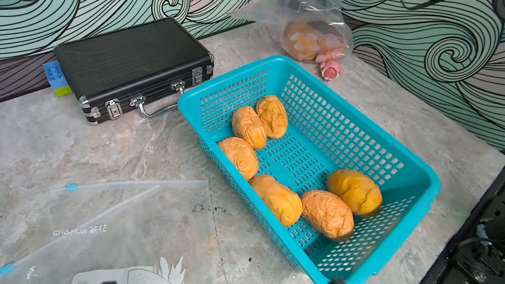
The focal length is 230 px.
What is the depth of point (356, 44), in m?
0.744
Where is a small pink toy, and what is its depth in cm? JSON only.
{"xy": [331, 69], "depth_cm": 61.6}
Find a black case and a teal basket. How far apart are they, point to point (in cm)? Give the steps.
Black case: at (124, 68), depth ≈ 49.1 cm
Teal basket: at (331, 139), depth ≈ 45.3 cm
Difference in the image plane ≈ 43.9 cm
Depth difference = 49.1 − 45.3 = 3.8 cm
Total distance = √(difference in the image plane² + depth difference²) = √(43.9² + 3.8²) = 44.1 cm
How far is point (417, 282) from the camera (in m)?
0.364
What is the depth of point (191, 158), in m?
0.458
